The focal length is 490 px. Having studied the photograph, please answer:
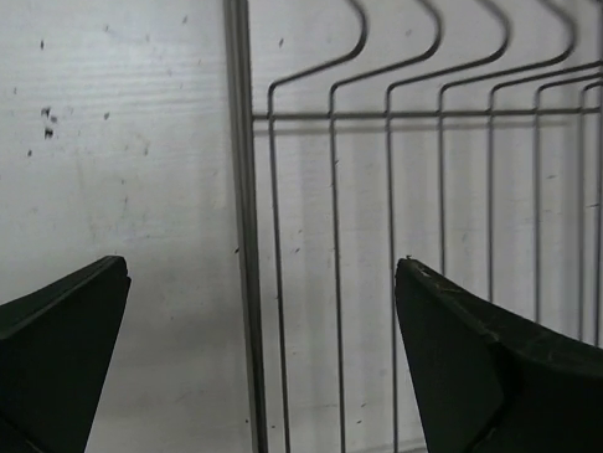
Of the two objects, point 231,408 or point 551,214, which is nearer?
point 231,408

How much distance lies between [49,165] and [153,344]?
3.90 inches

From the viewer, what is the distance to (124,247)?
0.757 ft

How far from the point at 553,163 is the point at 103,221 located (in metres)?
0.26

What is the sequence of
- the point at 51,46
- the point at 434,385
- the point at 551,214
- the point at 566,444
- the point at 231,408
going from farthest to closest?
the point at 551,214
the point at 231,408
the point at 51,46
the point at 434,385
the point at 566,444

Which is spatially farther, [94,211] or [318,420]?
[318,420]

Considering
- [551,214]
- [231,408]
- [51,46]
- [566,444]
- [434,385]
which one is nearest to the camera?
[566,444]

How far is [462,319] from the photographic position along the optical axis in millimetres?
98

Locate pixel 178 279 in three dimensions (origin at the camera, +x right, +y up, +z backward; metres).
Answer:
(-0.061, -0.026, -0.240)

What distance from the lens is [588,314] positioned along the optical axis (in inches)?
12.69

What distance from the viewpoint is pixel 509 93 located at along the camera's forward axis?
28.7 cm

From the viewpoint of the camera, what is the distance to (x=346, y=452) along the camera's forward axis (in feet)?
0.91

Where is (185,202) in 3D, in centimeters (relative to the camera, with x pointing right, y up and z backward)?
(-5.7, 1.2, -23.7)

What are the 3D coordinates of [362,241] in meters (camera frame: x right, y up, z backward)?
(0.033, -0.008, -0.268)

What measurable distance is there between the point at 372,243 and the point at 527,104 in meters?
0.13

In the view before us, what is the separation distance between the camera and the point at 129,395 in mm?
239

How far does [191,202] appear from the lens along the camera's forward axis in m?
0.24

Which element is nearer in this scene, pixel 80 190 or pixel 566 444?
pixel 566 444

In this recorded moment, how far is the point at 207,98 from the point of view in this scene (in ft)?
0.77

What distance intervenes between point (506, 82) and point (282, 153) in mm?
142

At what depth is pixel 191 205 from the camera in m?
0.24

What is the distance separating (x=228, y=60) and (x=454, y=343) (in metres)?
0.18

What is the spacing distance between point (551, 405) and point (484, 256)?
0.781ft
